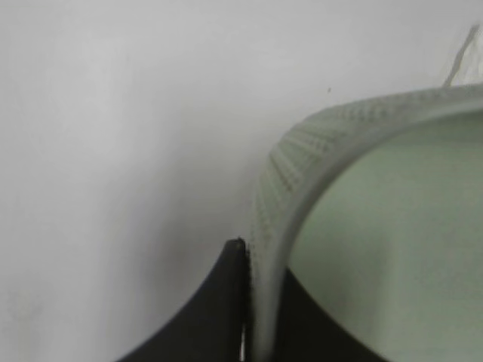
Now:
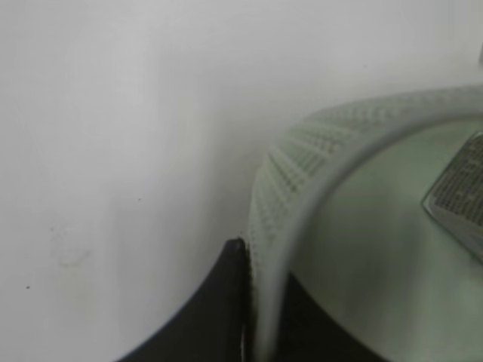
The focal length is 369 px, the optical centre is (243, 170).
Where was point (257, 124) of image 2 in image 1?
[174, 202]
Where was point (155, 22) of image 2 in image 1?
[98, 132]
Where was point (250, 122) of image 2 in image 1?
[169, 200]
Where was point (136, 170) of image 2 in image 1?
[81, 236]
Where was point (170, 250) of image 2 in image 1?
[107, 296]
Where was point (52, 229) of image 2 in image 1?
[12, 284]
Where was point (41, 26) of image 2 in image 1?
[10, 135]
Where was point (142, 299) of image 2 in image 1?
[83, 335]
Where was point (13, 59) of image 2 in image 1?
out of view
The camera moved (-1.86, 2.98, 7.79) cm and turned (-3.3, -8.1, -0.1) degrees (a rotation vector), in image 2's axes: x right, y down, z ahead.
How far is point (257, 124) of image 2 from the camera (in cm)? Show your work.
In image 1: (174, 202)
Lens distortion: small
Without the rotation = (174, 202) rotated by (3.3, 8.1, 0.1) degrees = (227, 180)
Parallax in y = 180 − 124 = 56 px
Pixels from centre = 180 − 170 = 10 px
Depth = (focal length × move down − pixels from centre × move ahead) ÷ parallax = (369 × 2.98 − 10 × 7.79) ÷ 56 = (1099.62 − 77.9) ÷ 56 = 1021.72 ÷ 56 = 18.2 cm
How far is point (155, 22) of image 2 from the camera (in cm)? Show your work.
In image 1: (98, 132)
Lens distortion: small
Without the rotation = (98, 132) rotated by (3.3, 8.1, 0.1) degrees = (155, 112)
Parallax in y = 112 − 22 = 90 px
Pixels from centre = 112 − 170 = -58 px
Depth = (focal length × move down − pixels from centre × move ahead) ÷ parallax = (369 × 2.98 − (-58) × 7.79) ÷ 90 = (1099.62 − (-451.82)) ÷ 90 = 1551.44 ÷ 90 = 17.2 cm
